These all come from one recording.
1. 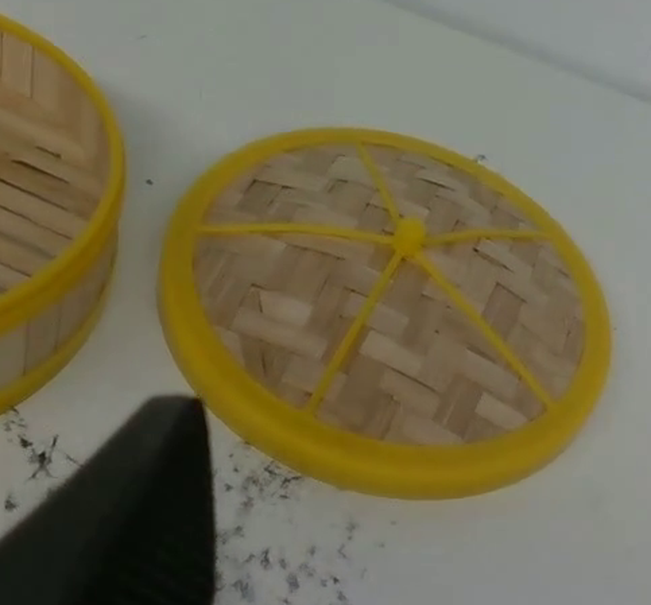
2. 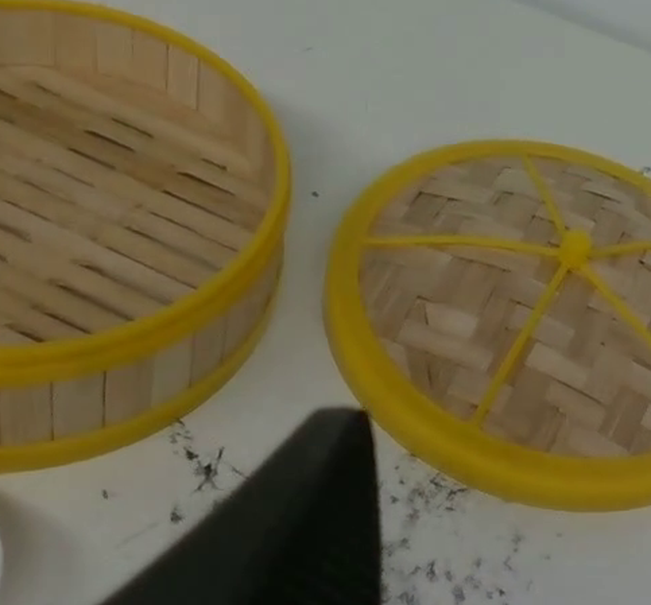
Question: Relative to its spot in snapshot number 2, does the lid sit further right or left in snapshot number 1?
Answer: Left.

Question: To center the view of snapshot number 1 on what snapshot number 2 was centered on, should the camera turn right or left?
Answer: Left.

